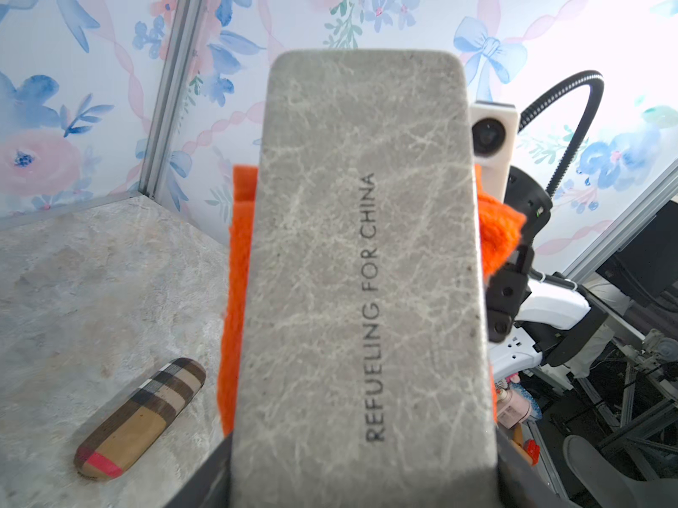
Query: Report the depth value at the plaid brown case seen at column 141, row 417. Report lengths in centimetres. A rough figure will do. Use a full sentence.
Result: The estimated depth of the plaid brown case seen at column 141, row 417 from the camera is 35 centimetres.
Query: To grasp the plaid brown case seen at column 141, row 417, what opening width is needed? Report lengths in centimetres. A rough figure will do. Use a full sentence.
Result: The plaid brown case seen at column 141, row 417 is approximately 6 centimetres in width.
